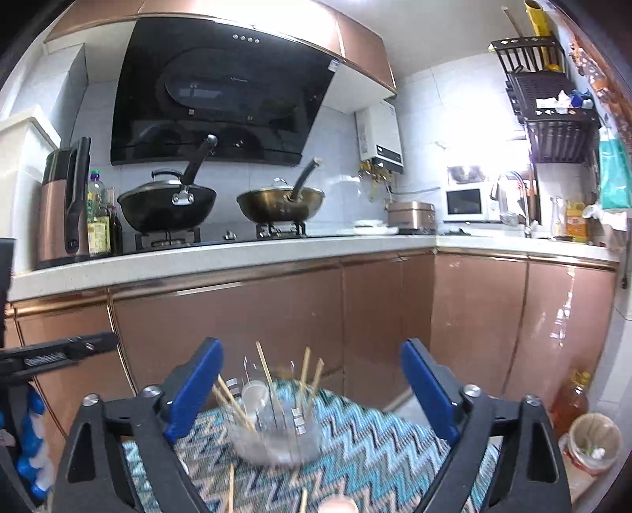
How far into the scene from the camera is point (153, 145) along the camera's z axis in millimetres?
698

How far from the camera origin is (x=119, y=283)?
0.337m

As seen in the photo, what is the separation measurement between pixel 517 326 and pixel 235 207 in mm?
1326

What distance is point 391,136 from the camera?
1425 millimetres

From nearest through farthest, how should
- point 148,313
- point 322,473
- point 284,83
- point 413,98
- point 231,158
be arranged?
point 322,473, point 148,313, point 284,83, point 231,158, point 413,98

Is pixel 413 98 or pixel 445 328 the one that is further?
pixel 413 98

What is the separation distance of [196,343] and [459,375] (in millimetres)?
1130

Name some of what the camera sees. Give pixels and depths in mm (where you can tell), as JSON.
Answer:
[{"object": "jar", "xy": [273, 430], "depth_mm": 283}, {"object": "small bin", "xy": [593, 442]}]

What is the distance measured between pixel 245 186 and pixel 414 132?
1330mm

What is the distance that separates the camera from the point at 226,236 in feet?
2.017

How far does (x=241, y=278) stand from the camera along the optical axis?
0.490 metres

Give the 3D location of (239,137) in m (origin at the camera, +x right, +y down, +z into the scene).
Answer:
(-0.308, -0.582, 0.882)

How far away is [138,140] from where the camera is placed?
641 millimetres

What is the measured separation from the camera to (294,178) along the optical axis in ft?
3.913

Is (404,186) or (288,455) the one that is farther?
(404,186)

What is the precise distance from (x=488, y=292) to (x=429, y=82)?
5.288 feet

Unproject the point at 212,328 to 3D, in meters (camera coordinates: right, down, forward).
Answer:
(-0.203, 0.108, 0.458)

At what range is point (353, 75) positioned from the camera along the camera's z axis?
0.898 meters
